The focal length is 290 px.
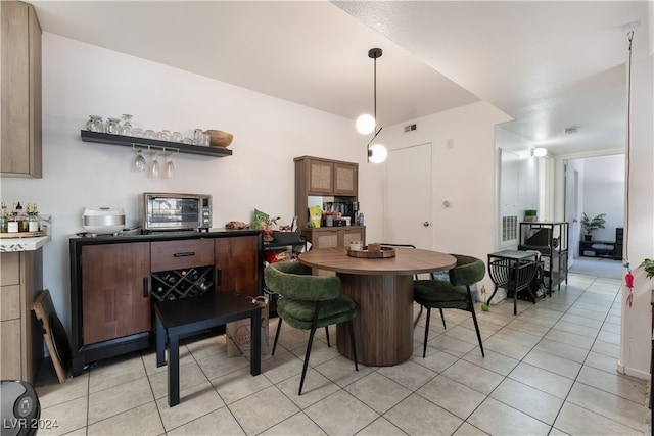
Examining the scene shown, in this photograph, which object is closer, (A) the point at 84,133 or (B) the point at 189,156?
(A) the point at 84,133

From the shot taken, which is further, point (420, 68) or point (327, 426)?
point (420, 68)

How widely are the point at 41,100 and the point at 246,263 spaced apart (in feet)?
7.15

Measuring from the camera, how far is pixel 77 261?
83.1 inches

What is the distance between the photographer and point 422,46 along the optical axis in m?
2.08

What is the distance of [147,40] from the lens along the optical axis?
8.22ft

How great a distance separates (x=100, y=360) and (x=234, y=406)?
4.49ft

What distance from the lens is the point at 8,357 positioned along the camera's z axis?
1816mm

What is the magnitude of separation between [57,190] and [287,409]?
258 cm

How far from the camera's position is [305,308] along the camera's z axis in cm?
207

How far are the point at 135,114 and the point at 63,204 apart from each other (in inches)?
40.3

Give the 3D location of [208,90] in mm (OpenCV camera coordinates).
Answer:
(-1329, -1439, 3211)

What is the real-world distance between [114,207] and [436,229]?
13.2 feet

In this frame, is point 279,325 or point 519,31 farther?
point 279,325

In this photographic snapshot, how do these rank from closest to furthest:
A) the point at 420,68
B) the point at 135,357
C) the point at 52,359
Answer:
the point at 52,359 → the point at 135,357 → the point at 420,68

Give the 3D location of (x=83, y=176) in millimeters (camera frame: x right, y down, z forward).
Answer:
(-2164, -372, 2531)

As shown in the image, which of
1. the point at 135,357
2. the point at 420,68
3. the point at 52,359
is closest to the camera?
the point at 52,359

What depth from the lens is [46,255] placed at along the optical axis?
7.88 feet

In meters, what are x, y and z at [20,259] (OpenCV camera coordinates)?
(-1.97, 0.27, 1.83)

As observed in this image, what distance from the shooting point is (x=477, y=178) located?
3.90 meters

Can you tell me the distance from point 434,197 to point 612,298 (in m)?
2.78

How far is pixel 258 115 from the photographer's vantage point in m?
3.60

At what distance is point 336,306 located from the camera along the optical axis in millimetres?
2088
